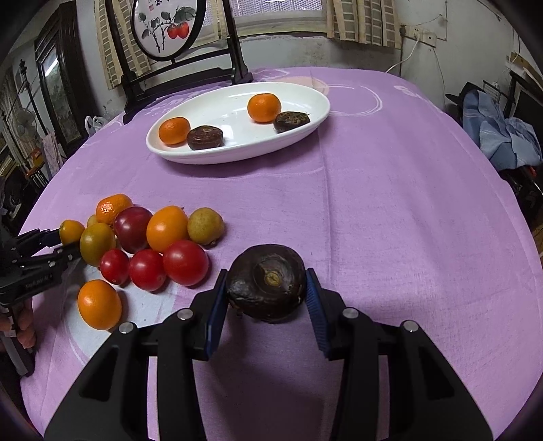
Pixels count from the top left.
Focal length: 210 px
> Set the gripper width for the dark brown fruit at (266,276): how wide is it? A rough figure will do. Reply in plain English.
The span of the dark brown fruit at (266,276) from edge to edge is 4 centimetres.
> Give me the range from the camera to the white oval plate at (221,108). A rough figure will do. Reply in plain English.
From where the picture was taken, the white oval plate at (221,108) is about 32 centimetres away.
> Which is closest to the camera between the red tomato at (185,261) and the small orange at (264,106)? Reply in plain English.
Of the two, the red tomato at (185,261) and the small orange at (264,106), the one nearest the camera is the red tomato.
